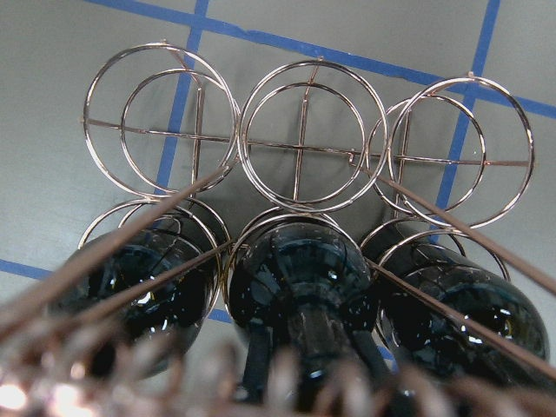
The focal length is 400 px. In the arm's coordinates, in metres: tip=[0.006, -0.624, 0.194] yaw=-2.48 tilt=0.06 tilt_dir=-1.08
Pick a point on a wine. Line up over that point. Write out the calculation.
Wine: at (420, 336)
Where the gripper would land: (292, 269)
Offset right in the image ≈ 0.057 m
Offset up in the image ≈ -0.006 m
Image right, in the arm's axes = (cos(yaw), sin(yaw)) = (cos(-2.48), sin(-2.48)) = (-0.789, -0.614)
Image up, in the arm's axes = (-sin(yaw), cos(yaw)) = (0.614, -0.789)
Move = offset right * image right + offset up * image up = 0.057 * (-0.789, -0.614) + (-0.006) * (0.614, -0.789) = (-0.049, -0.030) m
Target = tip + move = (0.006, -0.624) + (-0.049, -0.030) = (-0.043, -0.654) m
Distance to move = sqrt((-0.049)^2 + (-0.030)^2) = 0.057 m
Lined up before moving (within 0.02 m)? 0.057 >= 0.02, so no
